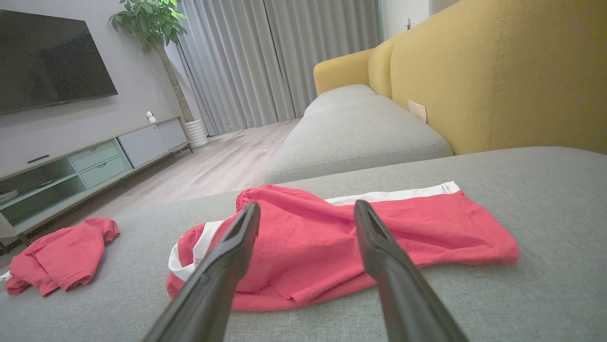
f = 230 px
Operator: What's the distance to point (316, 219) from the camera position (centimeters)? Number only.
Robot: 27.5
